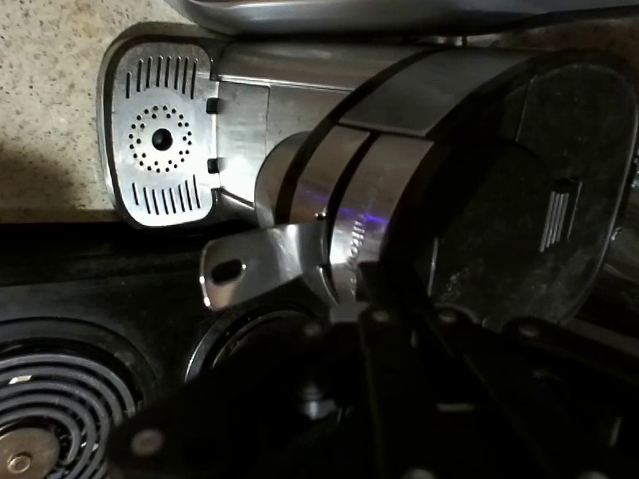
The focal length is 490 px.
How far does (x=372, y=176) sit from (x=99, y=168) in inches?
11.84

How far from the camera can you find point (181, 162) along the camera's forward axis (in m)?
0.442

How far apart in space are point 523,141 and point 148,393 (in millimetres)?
382

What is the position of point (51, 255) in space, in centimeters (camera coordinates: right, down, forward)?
(-20.7, 1.2, 37.1)

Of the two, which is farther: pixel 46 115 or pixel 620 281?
pixel 620 281

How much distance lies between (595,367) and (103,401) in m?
0.409

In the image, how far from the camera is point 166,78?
16.23 inches

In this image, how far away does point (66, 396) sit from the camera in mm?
392

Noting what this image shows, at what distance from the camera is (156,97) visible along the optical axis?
16.17 inches

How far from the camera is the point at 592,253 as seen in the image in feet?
0.918

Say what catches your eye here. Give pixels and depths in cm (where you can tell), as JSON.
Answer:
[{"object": "coil burner", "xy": [19, 408], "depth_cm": 36.8}, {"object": "rounded dark lid", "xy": [506, 267], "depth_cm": 23.8}, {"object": "curved silver band", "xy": [378, 200]}]

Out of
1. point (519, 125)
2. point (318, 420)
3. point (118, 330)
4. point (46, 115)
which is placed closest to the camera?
point (318, 420)

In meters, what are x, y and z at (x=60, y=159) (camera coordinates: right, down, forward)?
(-0.210, -0.065, 0.390)

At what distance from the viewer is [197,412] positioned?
0.297ft

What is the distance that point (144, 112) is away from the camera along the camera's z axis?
1.349 ft

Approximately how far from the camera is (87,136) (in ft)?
1.305

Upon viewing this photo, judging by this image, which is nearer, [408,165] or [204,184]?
[408,165]

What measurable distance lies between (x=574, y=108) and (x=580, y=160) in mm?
29
